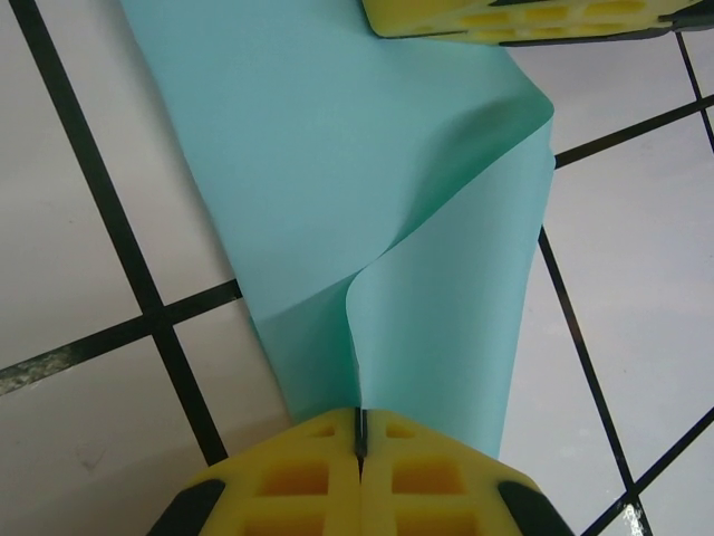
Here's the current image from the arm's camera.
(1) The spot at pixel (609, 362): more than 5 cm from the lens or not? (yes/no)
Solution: yes
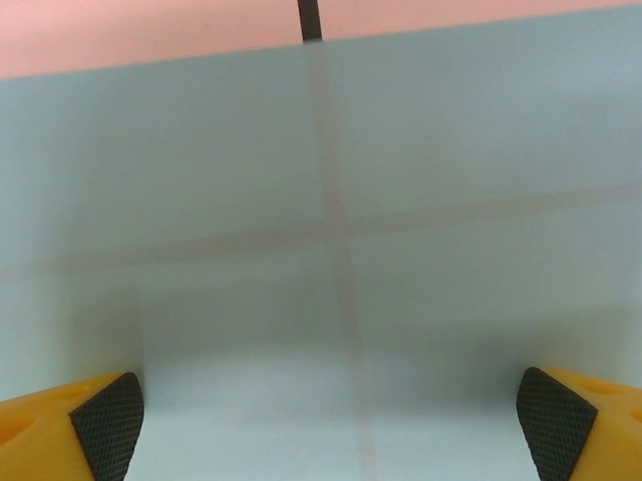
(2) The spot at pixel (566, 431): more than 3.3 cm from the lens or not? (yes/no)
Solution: yes
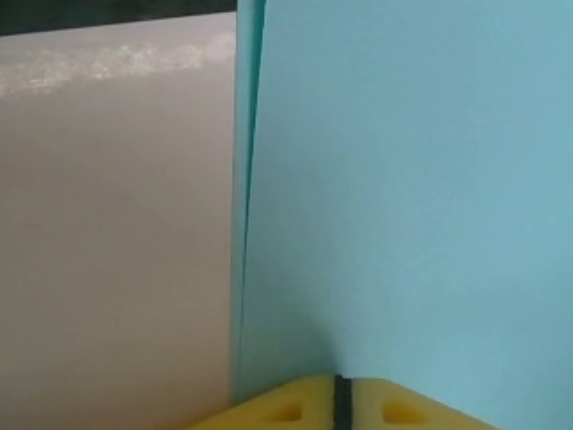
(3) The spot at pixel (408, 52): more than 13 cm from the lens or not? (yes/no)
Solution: no
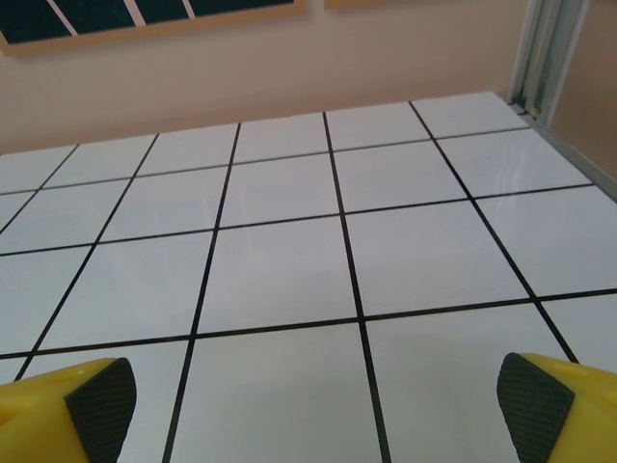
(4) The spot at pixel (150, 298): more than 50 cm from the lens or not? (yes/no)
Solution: no
